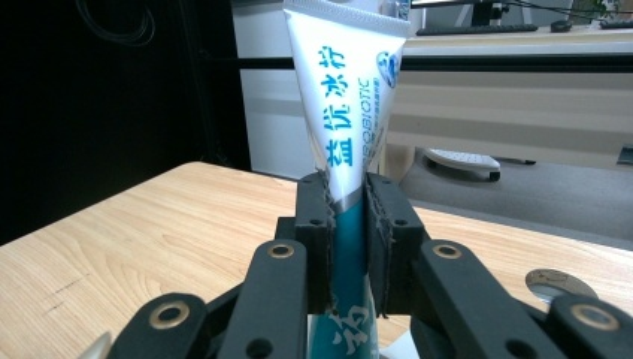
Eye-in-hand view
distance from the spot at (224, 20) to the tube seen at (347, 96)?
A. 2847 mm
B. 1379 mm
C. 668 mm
B
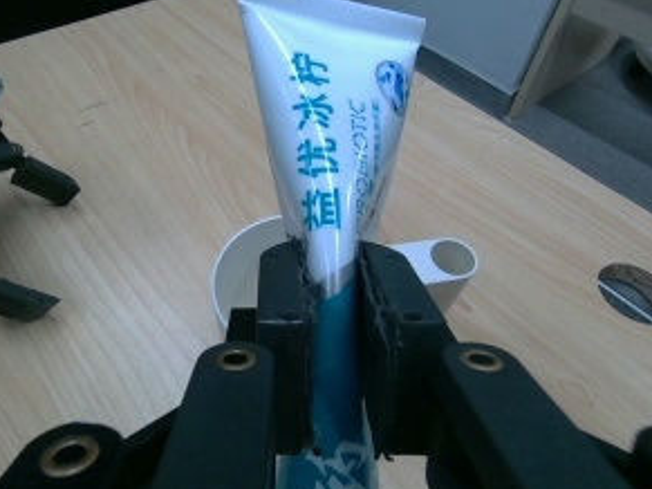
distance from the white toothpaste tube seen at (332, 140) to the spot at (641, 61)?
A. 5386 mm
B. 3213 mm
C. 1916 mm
C
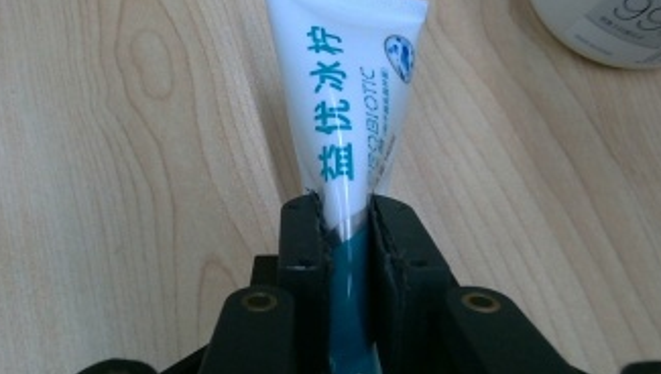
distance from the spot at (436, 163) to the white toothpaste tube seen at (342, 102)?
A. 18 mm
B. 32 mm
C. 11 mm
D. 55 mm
D
